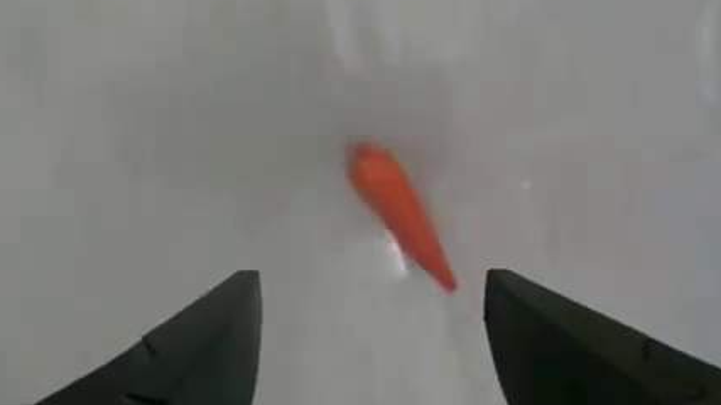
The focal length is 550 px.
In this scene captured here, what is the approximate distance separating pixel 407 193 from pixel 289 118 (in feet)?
0.14

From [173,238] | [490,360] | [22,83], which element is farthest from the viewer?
[490,360]

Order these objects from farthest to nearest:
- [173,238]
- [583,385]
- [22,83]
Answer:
[173,238] > [22,83] > [583,385]

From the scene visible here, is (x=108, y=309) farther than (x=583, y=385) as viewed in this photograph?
Yes

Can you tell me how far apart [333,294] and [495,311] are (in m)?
0.09

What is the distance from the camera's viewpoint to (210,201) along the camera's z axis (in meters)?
0.17

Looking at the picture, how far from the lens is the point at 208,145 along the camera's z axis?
16.0 cm

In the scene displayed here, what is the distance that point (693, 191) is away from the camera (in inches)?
7.61

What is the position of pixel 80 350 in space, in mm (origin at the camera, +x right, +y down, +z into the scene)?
(-92, 48, 172)

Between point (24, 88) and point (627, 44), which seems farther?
point (627, 44)

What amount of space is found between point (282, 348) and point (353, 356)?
0.03 metres

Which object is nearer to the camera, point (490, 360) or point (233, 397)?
point (233, 397)

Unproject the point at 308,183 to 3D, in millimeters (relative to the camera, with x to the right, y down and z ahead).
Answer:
(-17, -6, 169)

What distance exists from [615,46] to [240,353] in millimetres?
147

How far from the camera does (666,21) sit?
17.3 centimetres

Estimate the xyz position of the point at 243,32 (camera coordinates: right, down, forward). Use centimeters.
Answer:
(-3.3, -4.8, 15.2)

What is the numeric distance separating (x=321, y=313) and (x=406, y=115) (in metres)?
0.07

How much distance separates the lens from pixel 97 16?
144mm

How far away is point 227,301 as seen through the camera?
88mm

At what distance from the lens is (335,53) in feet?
0.52

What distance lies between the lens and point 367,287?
18.3 centimetres

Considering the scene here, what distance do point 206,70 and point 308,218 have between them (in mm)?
54

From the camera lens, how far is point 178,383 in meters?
0.06
